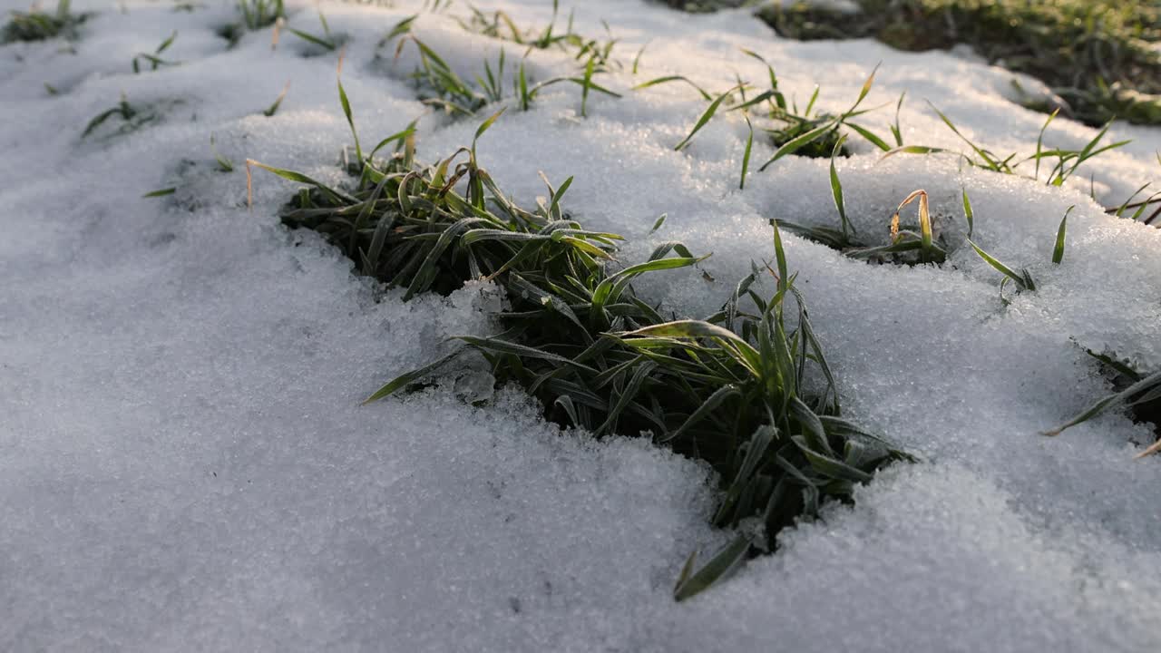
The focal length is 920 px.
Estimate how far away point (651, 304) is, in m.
0.455
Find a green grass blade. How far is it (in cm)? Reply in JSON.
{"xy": [409, 378], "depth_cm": 42.2}
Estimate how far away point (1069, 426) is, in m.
0.382
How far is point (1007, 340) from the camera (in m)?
0.413
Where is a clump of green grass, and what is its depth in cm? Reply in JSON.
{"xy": [609, 334], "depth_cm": 40.7}
